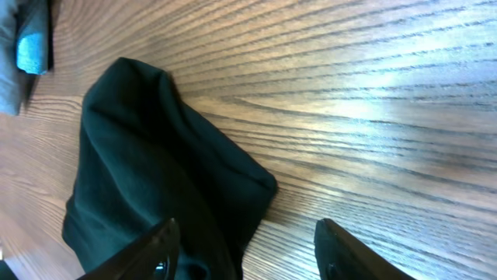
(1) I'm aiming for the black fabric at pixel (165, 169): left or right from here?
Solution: left
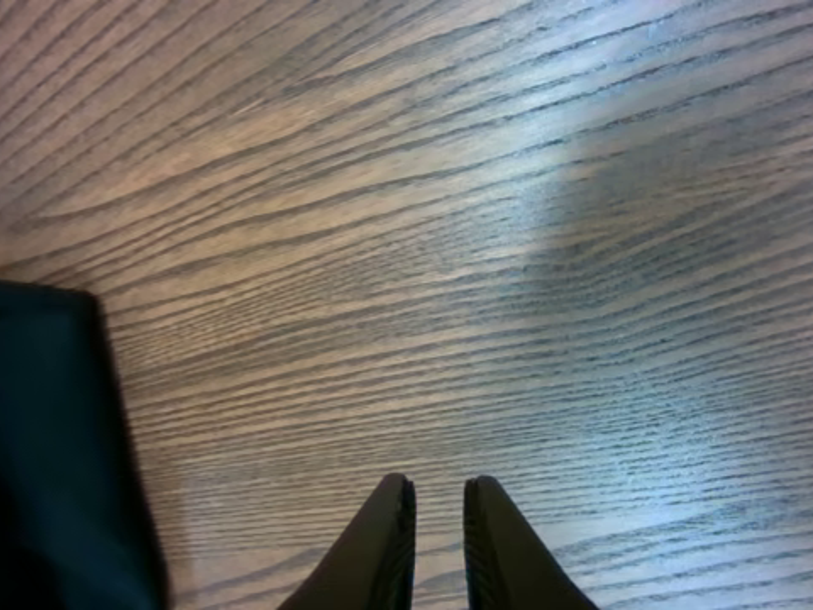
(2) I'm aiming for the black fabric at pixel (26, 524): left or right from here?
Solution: left
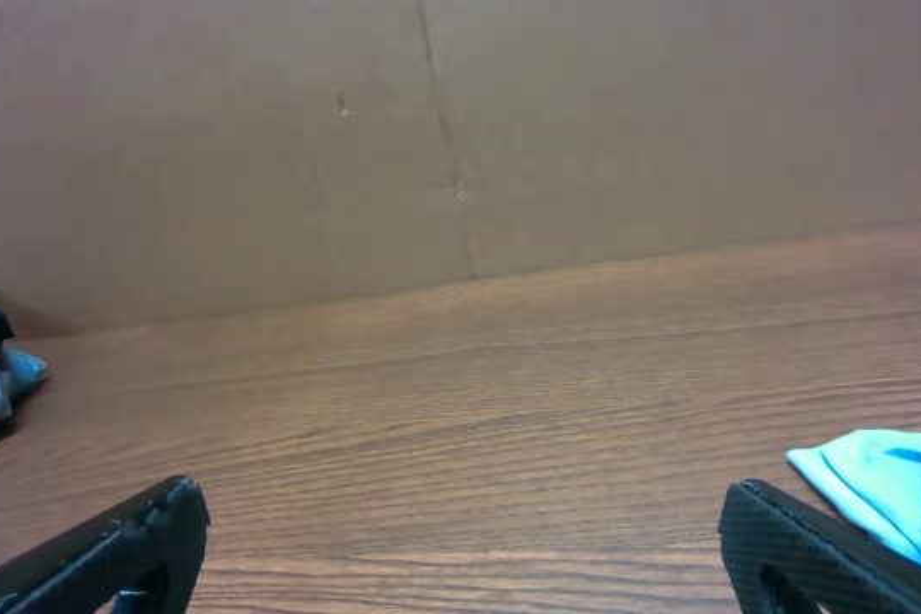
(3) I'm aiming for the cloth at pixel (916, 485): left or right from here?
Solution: right
